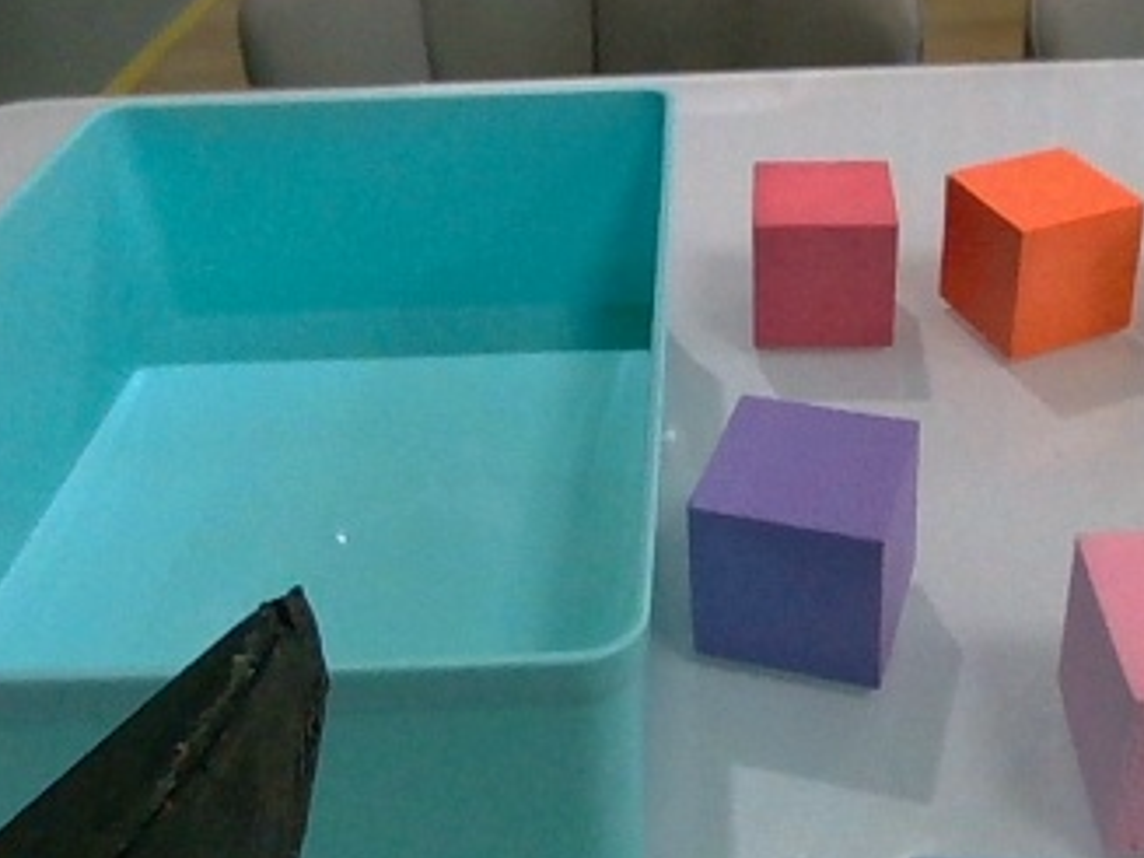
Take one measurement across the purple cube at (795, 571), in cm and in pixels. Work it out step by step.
Real size ≈ 8.0 cm
Edges: (780, 668), (822, 409)
Apparent size = √((822 - 780)² + (668 - 409)²) = 262 px
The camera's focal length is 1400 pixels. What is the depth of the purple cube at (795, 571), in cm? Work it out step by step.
Distance from the camera = focal length · real size / apparent size = 1400 · 8.0 / 262 = 42.7 cm
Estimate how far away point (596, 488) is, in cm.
51.0
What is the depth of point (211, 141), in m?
0.572
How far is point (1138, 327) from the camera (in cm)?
59.5
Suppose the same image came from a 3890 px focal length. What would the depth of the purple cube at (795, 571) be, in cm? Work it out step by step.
Distance from the camera = focal length · real size / apparent size = 3890 · 8.0 / 262 = 118.8 cm
